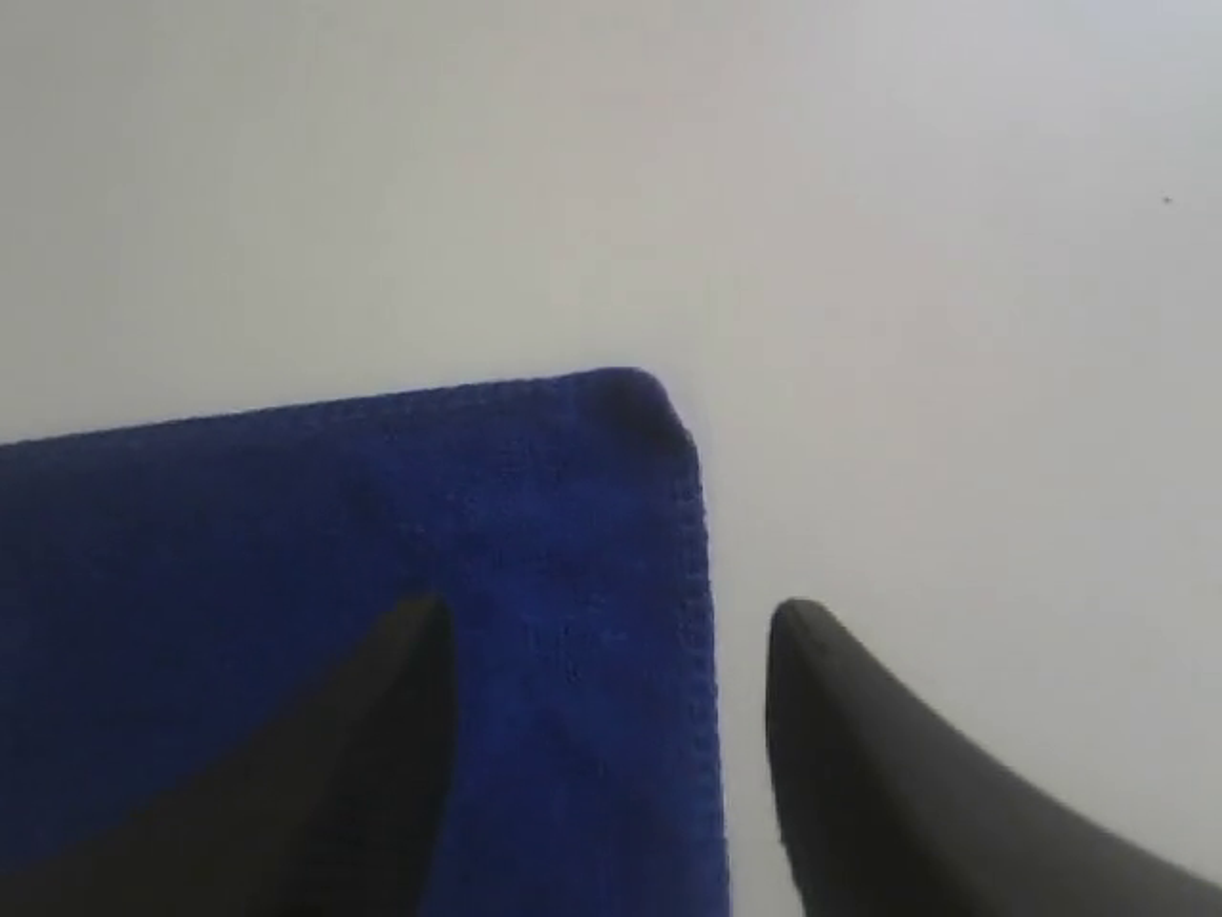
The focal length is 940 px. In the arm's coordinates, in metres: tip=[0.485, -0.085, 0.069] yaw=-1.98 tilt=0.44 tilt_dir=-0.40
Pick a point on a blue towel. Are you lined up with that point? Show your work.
Blue towel: at (193, 564)
Going straight down, the gripper lands at: (600, 609)
Gap right in the picture ≈ -0.078 m
Gap up in the picture ≈ 0.006 m
Picture right, in the arm's axes = (cos(yaw), sin(yaw)) = (cos(-1.98), sin(-1.98)) = (-0.398, -0.917)
Picture up, in the arm's axes = (-sin(yaw), cos(yaw)) = (0.917, -0.398)
Move = gap right · picture right + gap up · picture up = -0.078 · (-0.398, -0.917) + 0.006 · (0.917, -0.398) = (0.037, 0.069) m
Target = tip + move = (0.485, -0.085) + (0.037, 0.069) = (0.522, -0.016) m
Length of the move = √(0.037² + 0.069²) = 0.078 m
Lined up (within 0.02 m)? 0.078 ≥ 0.02, so no
